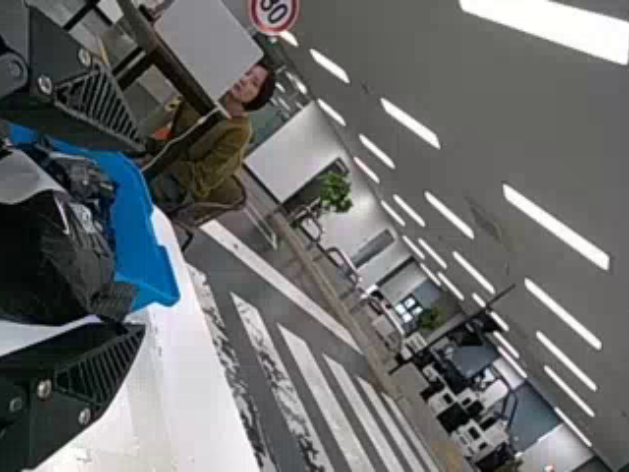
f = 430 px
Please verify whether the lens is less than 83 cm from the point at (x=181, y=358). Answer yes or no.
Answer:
Yes.
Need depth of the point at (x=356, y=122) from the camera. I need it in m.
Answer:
7.324 m.
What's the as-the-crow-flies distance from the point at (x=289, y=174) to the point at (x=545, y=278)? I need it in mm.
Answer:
4216 mm.
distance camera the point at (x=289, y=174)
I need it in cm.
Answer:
753.3 cm.
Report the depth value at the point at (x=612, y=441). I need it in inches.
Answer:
285.7 in.
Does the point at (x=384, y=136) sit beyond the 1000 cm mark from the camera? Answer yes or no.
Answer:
No.
